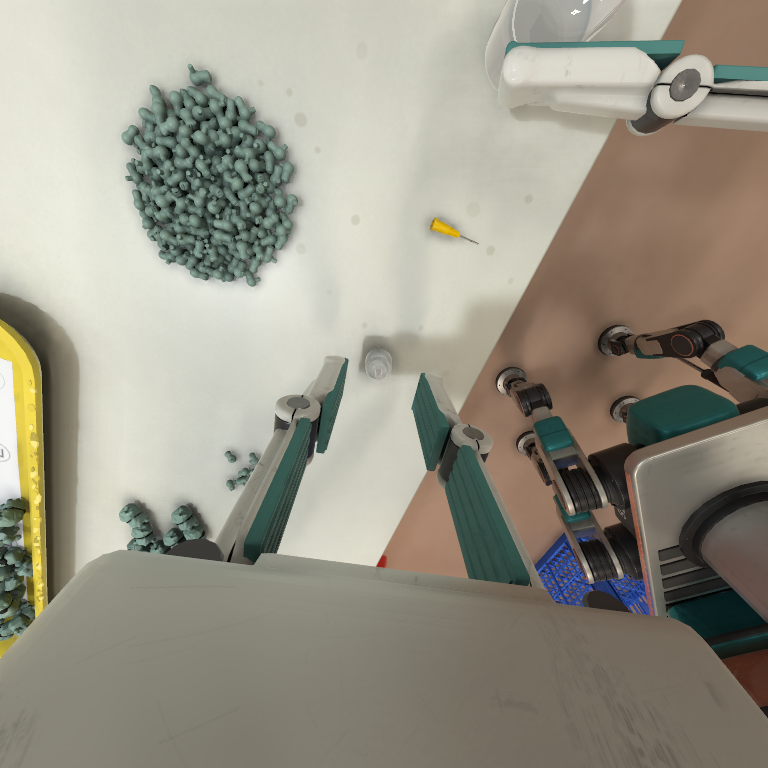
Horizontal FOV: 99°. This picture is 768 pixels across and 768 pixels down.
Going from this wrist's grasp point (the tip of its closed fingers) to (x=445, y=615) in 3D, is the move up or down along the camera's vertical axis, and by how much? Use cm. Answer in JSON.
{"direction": "down", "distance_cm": 2.6}

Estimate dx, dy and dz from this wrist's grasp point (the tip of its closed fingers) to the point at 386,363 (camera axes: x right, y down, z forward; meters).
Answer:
(0.003, -0.021, 0.036)

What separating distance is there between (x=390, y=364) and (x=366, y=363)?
0.61 inches

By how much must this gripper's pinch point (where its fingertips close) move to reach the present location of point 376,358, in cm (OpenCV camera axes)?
(-0.3, -2.4, 3.4)

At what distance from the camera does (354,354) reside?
0.723 ft

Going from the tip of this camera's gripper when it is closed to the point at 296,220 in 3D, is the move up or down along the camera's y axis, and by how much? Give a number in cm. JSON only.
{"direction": "up", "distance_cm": 10.2}

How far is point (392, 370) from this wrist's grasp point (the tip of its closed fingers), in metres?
0.057

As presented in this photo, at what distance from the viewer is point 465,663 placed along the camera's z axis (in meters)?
0.041

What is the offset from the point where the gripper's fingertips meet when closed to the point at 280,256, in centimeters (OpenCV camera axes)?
(-6.1, -8.4, 2.2)

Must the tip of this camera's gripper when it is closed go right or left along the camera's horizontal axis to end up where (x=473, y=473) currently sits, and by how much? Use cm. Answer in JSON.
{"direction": "right", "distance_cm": 3.2}

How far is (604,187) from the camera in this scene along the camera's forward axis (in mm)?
824

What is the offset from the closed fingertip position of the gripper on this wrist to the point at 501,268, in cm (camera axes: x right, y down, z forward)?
(7.4, -7.8, 2.6)

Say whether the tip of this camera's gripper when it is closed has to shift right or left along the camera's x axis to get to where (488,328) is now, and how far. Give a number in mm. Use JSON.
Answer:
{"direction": "right", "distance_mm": 71}

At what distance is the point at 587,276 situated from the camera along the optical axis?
2.997 feet

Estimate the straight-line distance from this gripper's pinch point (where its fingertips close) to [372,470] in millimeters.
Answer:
109

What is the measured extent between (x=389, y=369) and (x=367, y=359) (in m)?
0.016

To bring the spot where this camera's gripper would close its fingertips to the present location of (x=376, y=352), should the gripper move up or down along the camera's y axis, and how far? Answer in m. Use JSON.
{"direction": "up", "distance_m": 0.028}

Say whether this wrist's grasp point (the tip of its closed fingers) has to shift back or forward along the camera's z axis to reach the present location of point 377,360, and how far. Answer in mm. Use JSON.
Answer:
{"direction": "forward", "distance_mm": 33}

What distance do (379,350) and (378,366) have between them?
0.016 metres

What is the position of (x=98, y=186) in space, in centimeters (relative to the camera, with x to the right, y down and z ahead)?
(-15.7, -10.9, 17.8)
